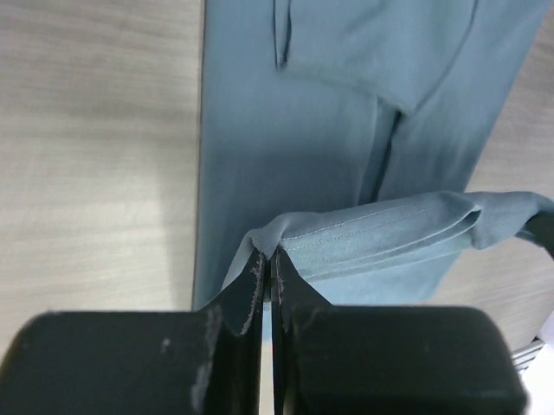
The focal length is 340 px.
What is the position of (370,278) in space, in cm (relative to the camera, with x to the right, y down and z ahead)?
(8.0, 5.9, 29.0)

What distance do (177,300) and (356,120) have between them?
175 millimetres

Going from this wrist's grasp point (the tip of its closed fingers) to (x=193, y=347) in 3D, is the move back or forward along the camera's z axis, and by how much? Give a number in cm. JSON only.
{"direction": "back", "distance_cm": 11.8}

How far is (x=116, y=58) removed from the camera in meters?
0.159

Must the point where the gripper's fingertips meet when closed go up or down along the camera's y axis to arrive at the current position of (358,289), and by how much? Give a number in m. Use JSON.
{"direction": "down", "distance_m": 0.050}

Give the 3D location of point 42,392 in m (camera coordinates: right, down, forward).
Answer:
(-0.020, 0.016, 0.029)

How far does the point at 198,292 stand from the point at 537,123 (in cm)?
34.7

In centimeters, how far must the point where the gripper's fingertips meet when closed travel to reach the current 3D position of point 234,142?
7.8

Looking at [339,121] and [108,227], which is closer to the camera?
[108,227]

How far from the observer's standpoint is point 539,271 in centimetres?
50.3

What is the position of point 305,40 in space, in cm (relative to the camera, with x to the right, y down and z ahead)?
(1.5, -9.2, 18.4)

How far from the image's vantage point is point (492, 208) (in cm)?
21.3

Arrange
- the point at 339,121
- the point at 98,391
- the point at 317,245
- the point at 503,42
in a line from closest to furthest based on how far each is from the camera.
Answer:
the point at 98,391 < the point at 317,245 < the point at 339,121 < the point at 503,42

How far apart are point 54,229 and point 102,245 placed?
0.087 ft

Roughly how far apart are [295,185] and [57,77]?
140mm

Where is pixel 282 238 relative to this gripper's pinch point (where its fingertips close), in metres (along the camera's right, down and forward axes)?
(0.006, -0.005, 0.006)

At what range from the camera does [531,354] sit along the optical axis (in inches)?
27.29

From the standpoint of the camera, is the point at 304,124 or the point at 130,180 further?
the point at 304,124

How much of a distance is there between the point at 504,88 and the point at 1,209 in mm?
353

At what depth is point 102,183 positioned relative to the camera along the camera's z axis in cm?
18.3

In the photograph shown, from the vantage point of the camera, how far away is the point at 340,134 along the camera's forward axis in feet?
0.725

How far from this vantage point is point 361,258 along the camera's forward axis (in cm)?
19.8

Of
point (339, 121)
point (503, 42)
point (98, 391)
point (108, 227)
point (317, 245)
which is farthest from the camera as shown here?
point (503, 42)

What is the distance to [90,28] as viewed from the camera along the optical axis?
0.150 metres

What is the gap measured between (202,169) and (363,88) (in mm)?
112

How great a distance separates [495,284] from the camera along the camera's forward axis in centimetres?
45.8
